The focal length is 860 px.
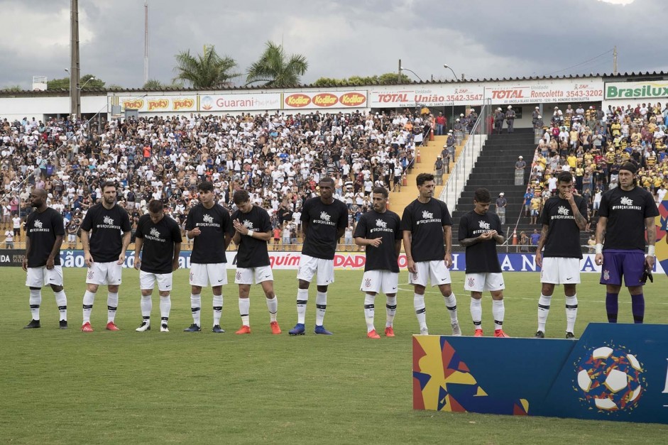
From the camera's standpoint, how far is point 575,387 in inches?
273

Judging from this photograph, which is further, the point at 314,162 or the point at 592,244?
the point at 314,162

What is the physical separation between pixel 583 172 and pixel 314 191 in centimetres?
1258

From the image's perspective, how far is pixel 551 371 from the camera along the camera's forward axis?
6.98m

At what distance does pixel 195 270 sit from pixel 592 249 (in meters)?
22.0

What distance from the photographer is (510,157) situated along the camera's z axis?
143 feet

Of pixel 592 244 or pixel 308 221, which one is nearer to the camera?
pixel 308 221

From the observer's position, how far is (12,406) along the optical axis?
7.72 m

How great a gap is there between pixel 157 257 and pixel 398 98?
41490 millimetres

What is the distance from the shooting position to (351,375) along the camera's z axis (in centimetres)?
930

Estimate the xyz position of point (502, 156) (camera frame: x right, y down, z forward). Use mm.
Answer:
(8596, -3359, 43719)

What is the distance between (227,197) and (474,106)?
17.6 meters

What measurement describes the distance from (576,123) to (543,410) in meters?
36.0

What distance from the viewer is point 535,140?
145 feet

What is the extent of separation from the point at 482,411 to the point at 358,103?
48390 mm

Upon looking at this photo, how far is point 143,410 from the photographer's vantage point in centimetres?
750

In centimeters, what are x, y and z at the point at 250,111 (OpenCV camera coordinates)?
(-561, -742, 5759)

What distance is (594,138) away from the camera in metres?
39.4

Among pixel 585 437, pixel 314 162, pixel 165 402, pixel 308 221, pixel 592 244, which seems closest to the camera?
pixel 585 437

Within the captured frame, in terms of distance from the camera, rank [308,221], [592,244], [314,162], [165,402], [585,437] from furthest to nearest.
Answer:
[314,162]
[592,244]
[308,221]
[165,402]
[585,437]

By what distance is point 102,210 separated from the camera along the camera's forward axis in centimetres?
1408

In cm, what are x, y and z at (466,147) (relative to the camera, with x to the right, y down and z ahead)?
(677, -384, 4384)

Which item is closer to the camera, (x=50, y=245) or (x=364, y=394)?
(x=364, y=394)
